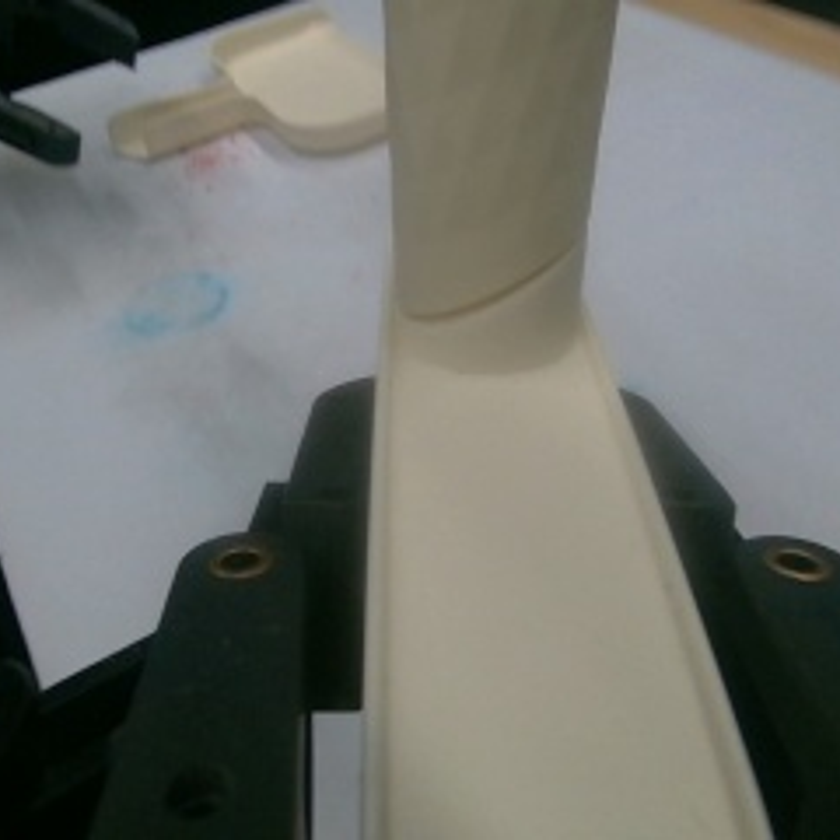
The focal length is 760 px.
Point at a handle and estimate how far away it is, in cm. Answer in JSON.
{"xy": [155, 131], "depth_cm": 43.8}
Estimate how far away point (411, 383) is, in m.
0.096
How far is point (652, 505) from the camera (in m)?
0.081
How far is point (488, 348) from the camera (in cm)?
9.5
